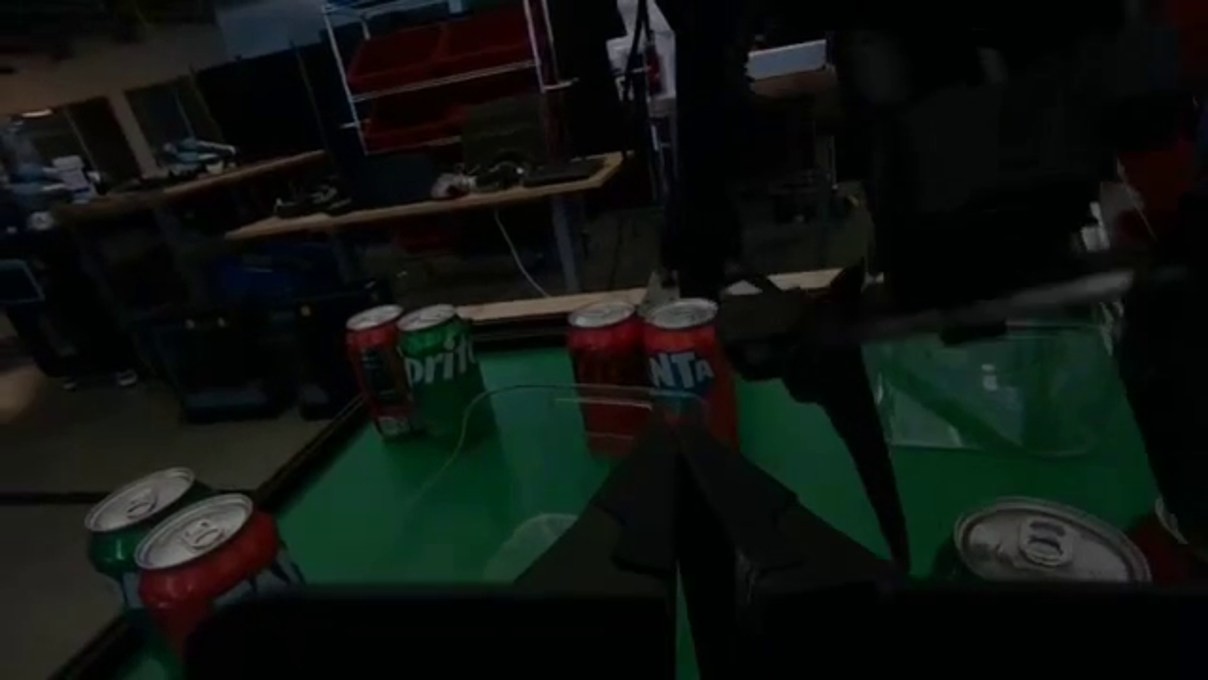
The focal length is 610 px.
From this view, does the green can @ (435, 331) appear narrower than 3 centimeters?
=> nope
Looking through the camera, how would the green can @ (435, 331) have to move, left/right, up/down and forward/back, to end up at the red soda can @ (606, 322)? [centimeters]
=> 15.3 centimeters to the right / 0.6 centimeters up / 6.3 centimeters back
